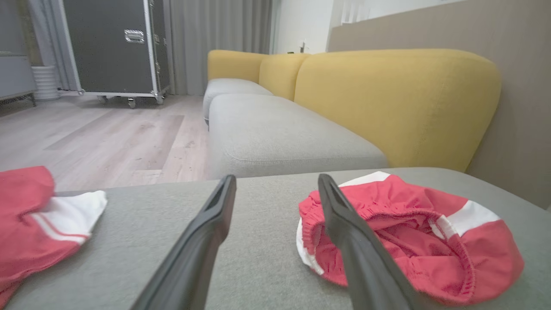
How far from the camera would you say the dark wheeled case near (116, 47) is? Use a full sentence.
Seen from the camera, the dark wheeled case near (116, 47) lies at a depth of 193.0 cm.
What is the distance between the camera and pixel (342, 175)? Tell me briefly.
The image puts pixel (342, 175) at a depth of 43.4 cm.
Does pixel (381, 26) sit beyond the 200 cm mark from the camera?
No.
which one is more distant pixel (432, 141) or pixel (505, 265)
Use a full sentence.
Between pixel (432, 141) and pixel (505, 265), the object deeper in the scene is pixel (432, 141).
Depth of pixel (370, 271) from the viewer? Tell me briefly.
The depth of pixel (370, 271) is 6.1 cm.
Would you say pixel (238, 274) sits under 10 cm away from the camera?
No.
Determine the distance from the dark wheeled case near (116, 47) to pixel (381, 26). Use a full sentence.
The distance separating the dark wheeled case near (116, 47) and pixel (381, 26) is roughly 226.9 cm.
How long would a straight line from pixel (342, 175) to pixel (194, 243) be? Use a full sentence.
Pixel (194, 243) lies at a distance from pixel (342, 175) of about 40.1 cm.
